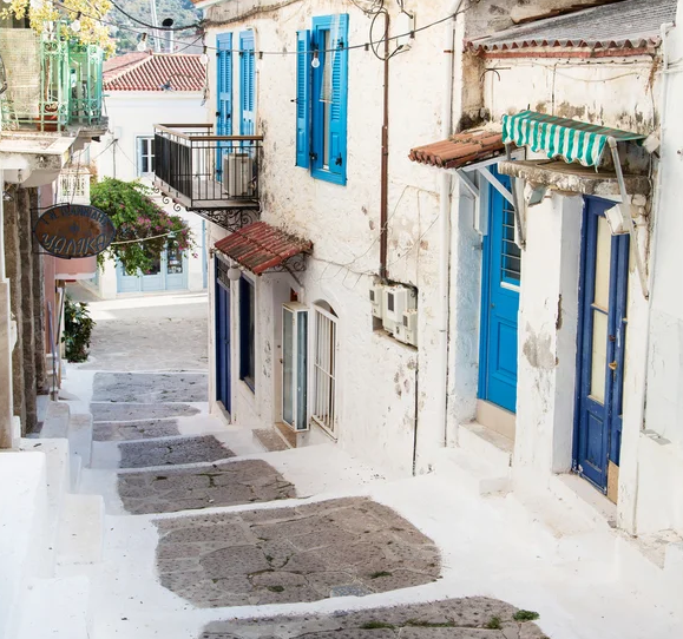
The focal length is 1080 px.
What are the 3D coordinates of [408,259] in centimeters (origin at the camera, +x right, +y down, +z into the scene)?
(63, -56, 1009)

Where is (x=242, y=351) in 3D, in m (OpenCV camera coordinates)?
(-1.55, 0.51, 16.92)

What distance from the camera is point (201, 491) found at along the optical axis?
11624 mm

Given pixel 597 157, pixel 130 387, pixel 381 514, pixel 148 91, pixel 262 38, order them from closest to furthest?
pixel 597 157 < pixel 381 514 < pixel 262 38 < pixel 130 387 < pixel 148 91

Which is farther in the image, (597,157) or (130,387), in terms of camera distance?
(130,387)

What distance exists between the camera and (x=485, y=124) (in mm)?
8914

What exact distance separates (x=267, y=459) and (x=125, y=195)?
2006cm

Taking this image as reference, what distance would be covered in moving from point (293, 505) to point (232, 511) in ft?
1.69

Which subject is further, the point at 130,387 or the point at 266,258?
the point at 130,387

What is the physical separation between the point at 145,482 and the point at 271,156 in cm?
473

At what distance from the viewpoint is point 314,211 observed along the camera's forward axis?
12.7 metres

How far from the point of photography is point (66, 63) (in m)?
11.7

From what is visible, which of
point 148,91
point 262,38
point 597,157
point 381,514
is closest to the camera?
point 597,157

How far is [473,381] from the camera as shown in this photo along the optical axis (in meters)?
9.40

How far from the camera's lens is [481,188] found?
354 inches

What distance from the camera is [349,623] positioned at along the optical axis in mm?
6607

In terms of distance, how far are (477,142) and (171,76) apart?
29.8 meters

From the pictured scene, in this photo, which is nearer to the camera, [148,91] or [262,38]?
[262,38]

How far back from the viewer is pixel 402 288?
10.1m

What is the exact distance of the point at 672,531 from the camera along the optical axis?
21.2ft

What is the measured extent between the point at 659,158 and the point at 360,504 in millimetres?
4080

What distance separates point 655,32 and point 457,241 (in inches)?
115

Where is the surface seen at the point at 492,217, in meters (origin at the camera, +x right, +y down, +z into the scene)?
(1.26, -0.85, 9.03)
